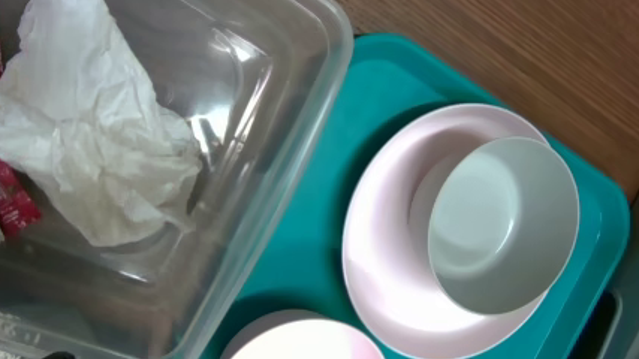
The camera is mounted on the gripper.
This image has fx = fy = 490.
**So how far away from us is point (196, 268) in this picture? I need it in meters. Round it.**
That's 0.30 m.

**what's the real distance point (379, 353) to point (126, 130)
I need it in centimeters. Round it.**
They're about 20 cm apart.

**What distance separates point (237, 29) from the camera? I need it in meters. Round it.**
The camera is 0.29 m from point (237, 29).

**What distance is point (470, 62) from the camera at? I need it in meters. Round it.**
Approximately 0.35 m.

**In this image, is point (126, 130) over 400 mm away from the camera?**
nope

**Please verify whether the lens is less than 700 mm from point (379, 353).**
yep

